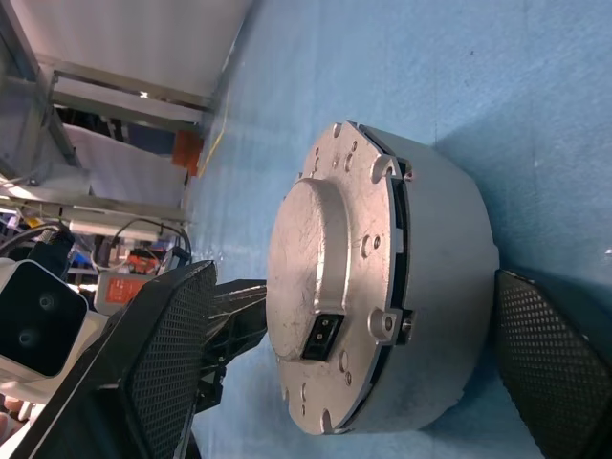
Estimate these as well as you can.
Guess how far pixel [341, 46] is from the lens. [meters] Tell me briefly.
Roughly 0.232 m.
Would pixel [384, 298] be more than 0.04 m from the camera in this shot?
yes
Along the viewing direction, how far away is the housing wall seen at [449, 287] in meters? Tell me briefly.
0.086 m.
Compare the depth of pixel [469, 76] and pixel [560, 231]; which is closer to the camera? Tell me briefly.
Looks like pixel [560, 231].
